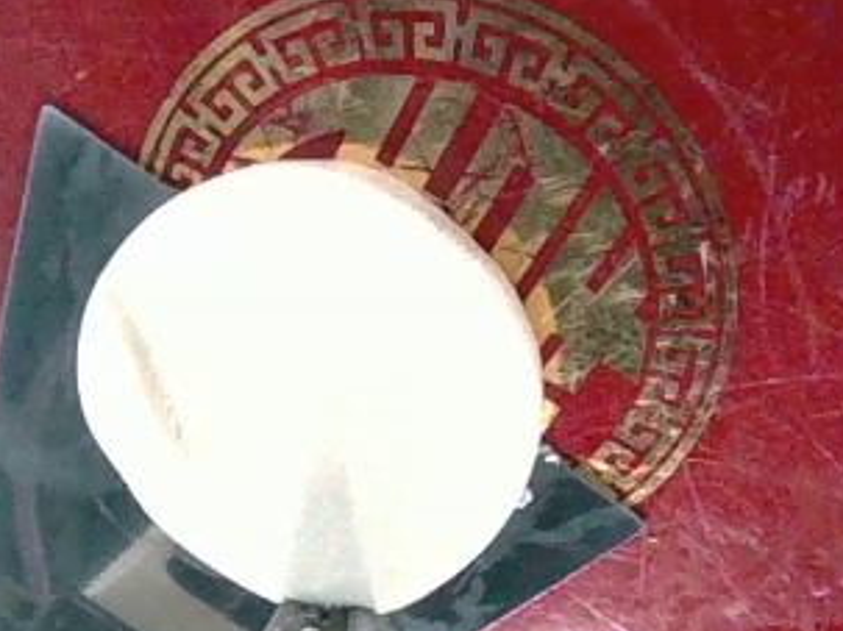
width across the dough - 53 millimetres.
